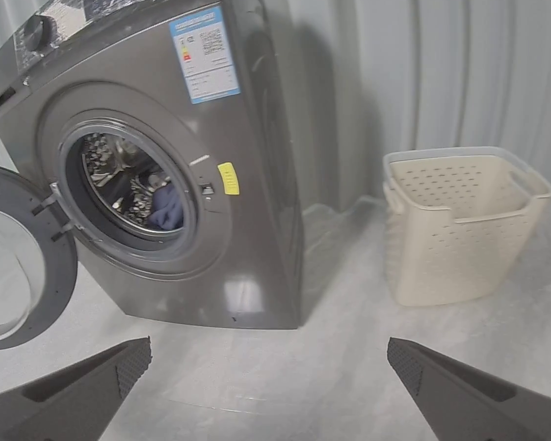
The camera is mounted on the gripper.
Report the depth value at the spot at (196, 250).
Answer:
50.1 cm
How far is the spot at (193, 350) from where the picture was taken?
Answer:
66.2 cm
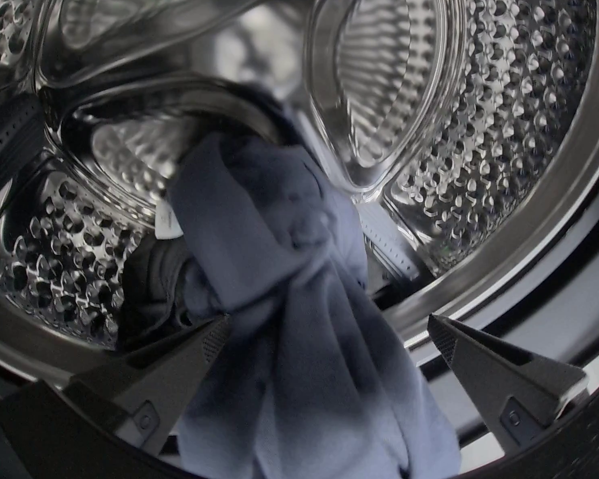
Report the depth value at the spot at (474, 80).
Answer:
15.0 cm
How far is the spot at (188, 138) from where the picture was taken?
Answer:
17.8 cm
